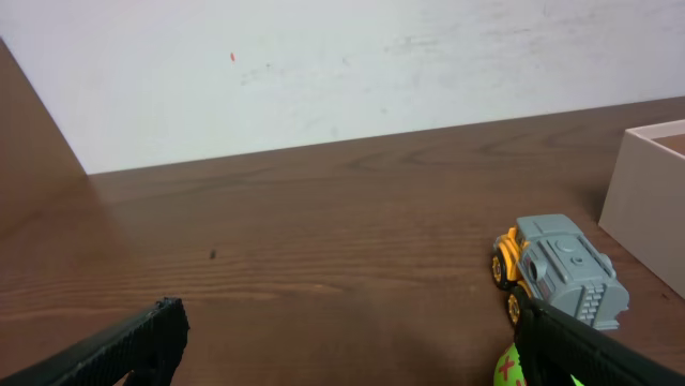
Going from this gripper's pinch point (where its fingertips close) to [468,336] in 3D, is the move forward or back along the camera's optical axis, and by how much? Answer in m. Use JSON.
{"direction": "forward", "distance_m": 0.169}

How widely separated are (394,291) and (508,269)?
0.320 feet

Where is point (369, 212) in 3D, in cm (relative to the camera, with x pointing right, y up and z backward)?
(2.9, -2.3, -41.9)

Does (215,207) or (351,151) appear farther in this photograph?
(351,151)

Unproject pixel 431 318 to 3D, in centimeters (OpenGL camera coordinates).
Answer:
(7.0, -10.1, -28.1)

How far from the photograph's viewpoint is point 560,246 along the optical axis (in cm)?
23.4

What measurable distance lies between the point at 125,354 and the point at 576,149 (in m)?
0.544

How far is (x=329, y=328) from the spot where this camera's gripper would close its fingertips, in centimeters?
21.0

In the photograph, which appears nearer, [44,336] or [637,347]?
[637,347]

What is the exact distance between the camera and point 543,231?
25.0 centimetres

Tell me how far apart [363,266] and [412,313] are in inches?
2.87

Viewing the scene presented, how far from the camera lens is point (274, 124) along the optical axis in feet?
1.943

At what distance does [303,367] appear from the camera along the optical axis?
0.263 meters

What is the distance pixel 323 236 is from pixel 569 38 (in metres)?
0.470

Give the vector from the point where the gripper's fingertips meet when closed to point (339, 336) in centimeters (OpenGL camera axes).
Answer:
(-0.4, -8.2, -18.6)

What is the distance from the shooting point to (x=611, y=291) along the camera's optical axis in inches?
8.21

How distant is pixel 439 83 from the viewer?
550mm

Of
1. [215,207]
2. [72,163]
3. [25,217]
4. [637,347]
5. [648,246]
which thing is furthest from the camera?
[72,163]

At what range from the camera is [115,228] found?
47.8cm

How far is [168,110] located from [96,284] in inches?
12.27

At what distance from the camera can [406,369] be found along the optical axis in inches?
9.80

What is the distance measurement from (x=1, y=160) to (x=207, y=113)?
30.4cm

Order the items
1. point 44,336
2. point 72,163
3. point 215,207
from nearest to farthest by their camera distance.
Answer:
point 44,336 → point 215,207 → point 72,163

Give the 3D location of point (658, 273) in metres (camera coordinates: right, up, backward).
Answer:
(0.257, -0.066, -0.282)

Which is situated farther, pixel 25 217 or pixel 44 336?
pixel 25 217

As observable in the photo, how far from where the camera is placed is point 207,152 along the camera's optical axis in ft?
2.040

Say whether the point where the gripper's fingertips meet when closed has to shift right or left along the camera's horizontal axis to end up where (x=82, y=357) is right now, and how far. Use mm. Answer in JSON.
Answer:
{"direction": "left", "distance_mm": 47}
